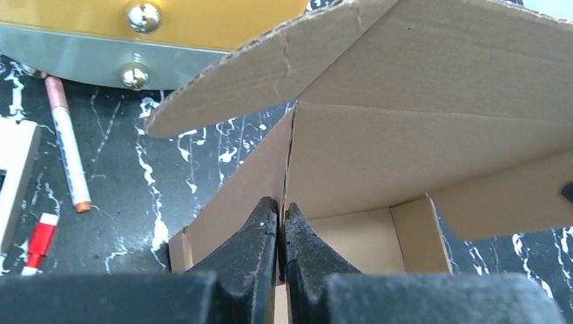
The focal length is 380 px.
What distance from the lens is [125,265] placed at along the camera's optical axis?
31.5cm

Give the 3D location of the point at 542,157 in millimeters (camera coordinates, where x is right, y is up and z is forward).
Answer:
(196, 4, 284)

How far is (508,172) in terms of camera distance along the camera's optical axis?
30.9 cm

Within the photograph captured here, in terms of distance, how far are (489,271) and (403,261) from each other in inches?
6.64

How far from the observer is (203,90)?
10.1 cm

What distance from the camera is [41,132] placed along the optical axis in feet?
1.024

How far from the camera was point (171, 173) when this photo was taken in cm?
35.5

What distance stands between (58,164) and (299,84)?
285 mm

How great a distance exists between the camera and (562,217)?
286 millimetres

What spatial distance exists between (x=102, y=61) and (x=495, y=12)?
0.925 ft

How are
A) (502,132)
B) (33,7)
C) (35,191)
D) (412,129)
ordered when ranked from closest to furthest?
(412,129) < (502,132) < (33,7) < (35,191)

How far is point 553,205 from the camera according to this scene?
289 mm

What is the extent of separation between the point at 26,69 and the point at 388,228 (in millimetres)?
374

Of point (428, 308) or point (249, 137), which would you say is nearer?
point (428, 308)

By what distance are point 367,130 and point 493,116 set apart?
0.067 m

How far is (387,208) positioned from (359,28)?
340 millimetres

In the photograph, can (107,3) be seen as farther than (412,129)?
Yes

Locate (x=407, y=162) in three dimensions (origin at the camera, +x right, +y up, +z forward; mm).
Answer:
(78, 0, 242)

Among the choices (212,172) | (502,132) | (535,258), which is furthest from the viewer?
(535,258)

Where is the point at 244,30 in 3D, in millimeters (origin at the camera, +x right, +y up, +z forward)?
(-32, 99, 285)

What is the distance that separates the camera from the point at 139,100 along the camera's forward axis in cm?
36.3

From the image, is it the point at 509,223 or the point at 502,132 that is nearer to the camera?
the point at 502,132

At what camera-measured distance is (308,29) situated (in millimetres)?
92
